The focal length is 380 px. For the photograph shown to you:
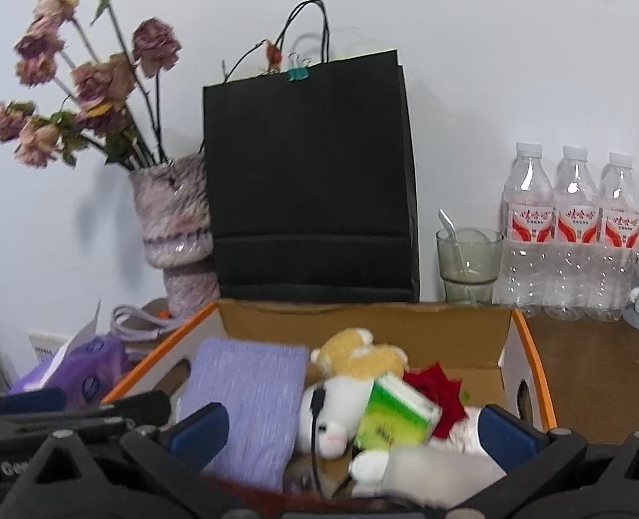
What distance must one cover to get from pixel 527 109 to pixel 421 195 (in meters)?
0.191

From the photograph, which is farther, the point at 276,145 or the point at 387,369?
the point at 276,145

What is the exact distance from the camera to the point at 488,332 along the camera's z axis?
1.134 feet

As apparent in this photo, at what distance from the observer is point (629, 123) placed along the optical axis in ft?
1.192

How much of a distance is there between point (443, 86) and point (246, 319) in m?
0.382

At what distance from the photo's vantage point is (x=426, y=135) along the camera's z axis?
47.6 cm

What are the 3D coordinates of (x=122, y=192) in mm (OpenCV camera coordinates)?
(-390, -144, 681)

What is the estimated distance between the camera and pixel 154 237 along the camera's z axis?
1.674 feet

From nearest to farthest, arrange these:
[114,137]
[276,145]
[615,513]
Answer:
[615,513]
[276,145]
[114,137]

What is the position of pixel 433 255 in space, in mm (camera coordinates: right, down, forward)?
(158, -7, 520)

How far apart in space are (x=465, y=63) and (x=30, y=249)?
3.683 ft

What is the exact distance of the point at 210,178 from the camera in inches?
18.50

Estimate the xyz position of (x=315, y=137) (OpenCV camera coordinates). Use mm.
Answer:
(-7, -139, 418)

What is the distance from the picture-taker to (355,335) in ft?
1.158

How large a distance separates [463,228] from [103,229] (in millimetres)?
701

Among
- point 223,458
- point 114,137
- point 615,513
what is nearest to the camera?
point 615,513

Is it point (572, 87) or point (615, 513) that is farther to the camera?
point (572, 87)

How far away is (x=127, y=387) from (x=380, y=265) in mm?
292

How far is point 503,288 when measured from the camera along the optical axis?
1.492 ft

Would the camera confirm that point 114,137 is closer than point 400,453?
No

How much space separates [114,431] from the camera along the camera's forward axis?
0.127 meters

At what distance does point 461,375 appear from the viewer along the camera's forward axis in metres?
0.354

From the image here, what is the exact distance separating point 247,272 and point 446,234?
10.63 inches
